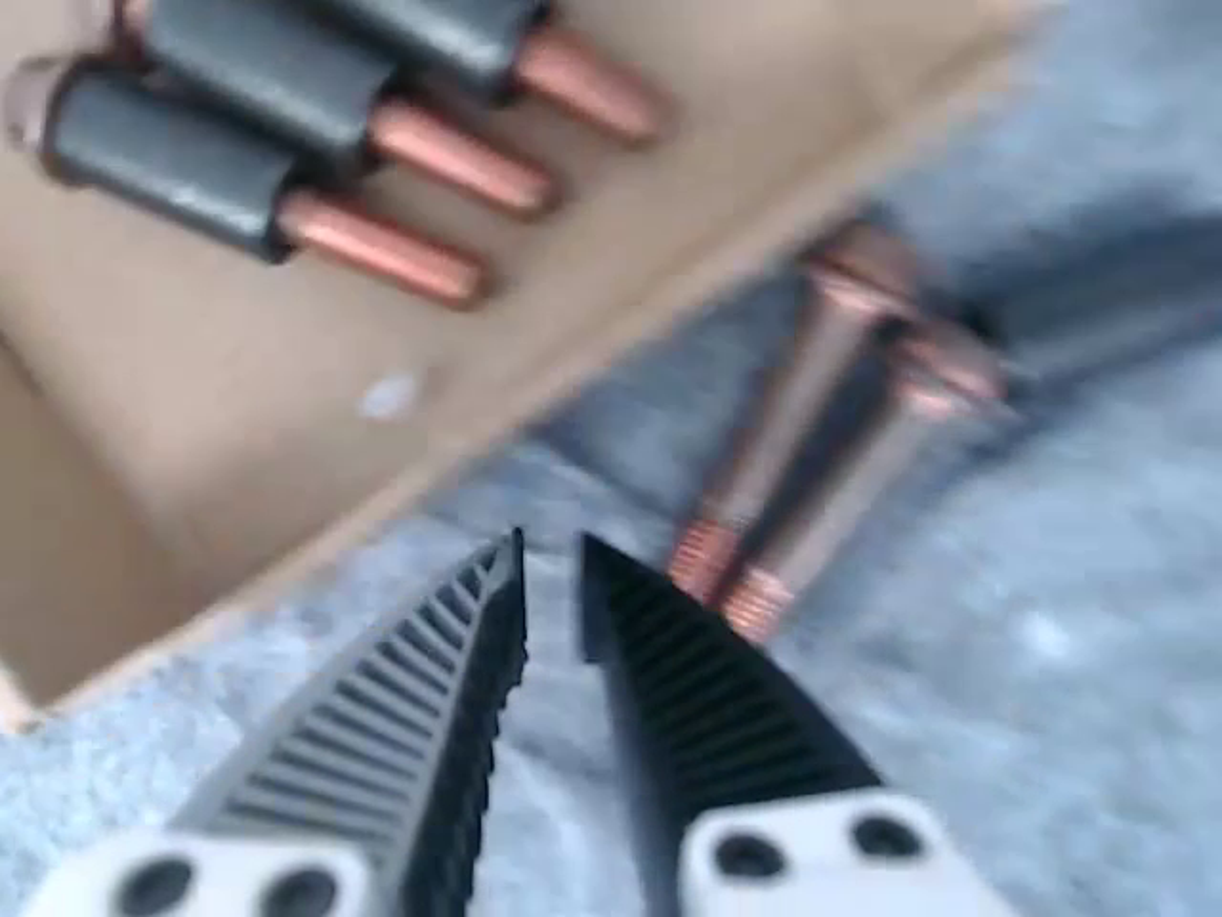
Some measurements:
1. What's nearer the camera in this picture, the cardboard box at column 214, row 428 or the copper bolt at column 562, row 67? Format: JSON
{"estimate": "copper bolt"}
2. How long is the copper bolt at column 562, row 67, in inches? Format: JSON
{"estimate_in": 0.9}
